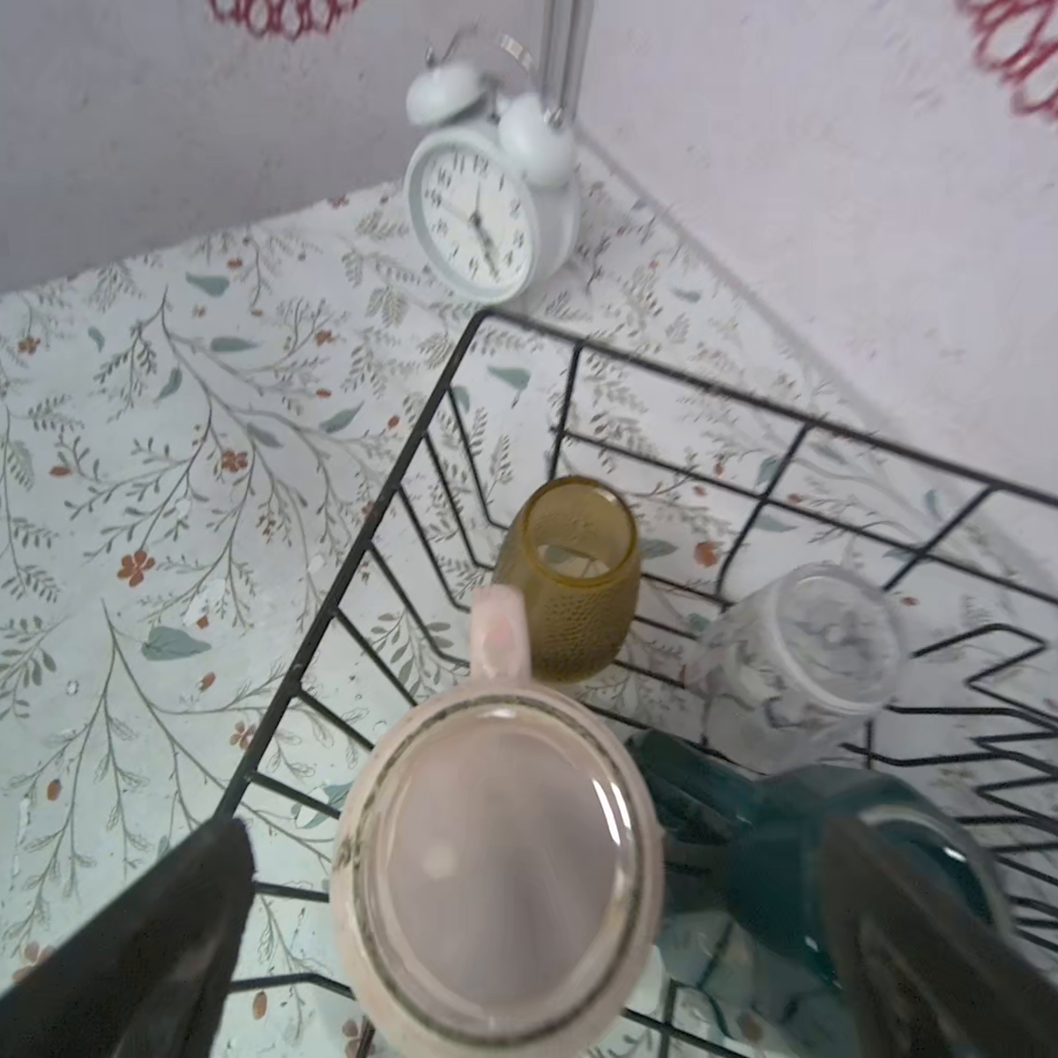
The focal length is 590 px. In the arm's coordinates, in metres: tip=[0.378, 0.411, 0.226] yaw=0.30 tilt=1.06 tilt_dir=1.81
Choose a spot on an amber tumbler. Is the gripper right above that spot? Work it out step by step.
Amber tumbler: at (569, 560)
Going straight down, the gripper lands at: (514, 887)
Gap right in the image ≈ 0.020 m
Gap up in the image ≈ 0.107 m
Image right, in the arm's axes = (cos(yaw), sin(yaw)) = (cos(0.30), sin(0.30)) = (0.955, 0.296)
Image up, in the arm's axes = (-sin(yaw), cos(yaw)) = (-0.296, 0.955)
Move = gap right × image right + gap up × image up = 0.020 × (0.955, 0.296) + 0.107 × (-0.296, 0.955) = (-0.013, 0.108) m
Target = tip + move = (0.378, 0.411) + (-0.013, 0.108) = (0.365, 0.519) m
Distance to move = √((-0.013)² + 0.108²) = 0.109 m
Lined up (within 0.02 m)? 0.109 ≥ 0.02, so no
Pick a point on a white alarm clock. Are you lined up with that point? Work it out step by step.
White alarm clock: at (493, 178)
Going straight down, the gripper lands at: (514, 887)
Gap right in the image ≈ -0.022 m
Gap up in the image ≈ 0.359 m
Image right, in the arm's axes = (cos(yaw), sin(yaw)) = (cos(0.30), sin(0.30)) = (0.955, 0.296)
Image up, in the arm's axes = (-sin(yaw), cos(yaw)) = (-0.296, 0.955)
Move = gap right × image right + gap up × image up = -0.022 × (0.955, 0.296) + 0.359 × (-0.296, 0.955) = (-0.127, 0.336) m
Target = tip + move = (0.378, 0.411) + (-0.127, 0.336) = (0.251, 0.747) m
Distance to move = √((-0.127)² + 0.336²) = 0.359 m
Lined up (within 0.02 m)? 0.359 ≥ 0.02, so no
